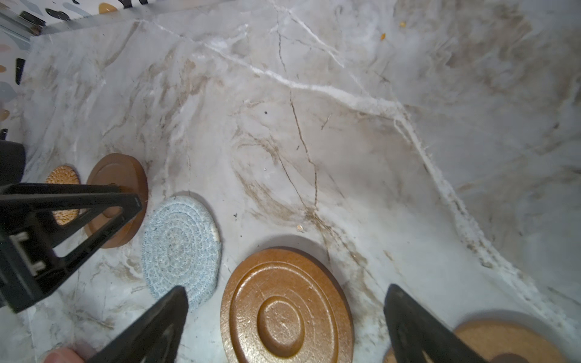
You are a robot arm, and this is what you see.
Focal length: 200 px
> gripper has to go left to reach the blue coaster at pixel column 180, row 250?
yes
> Determine whether the cream woven round coaster at pixel column 63, row 175 is positioned to the right of the gripper in the frame.
no
> Distance from the jaw tips to the blue coaster at pixel column 180, row 250 along the approach axis? Use inches.
3.7 in
> How far must I push the gripper forward so the fingertips line up with the cream woven round coaster at pixel column 63, row 175? Use inches.
8.5 in
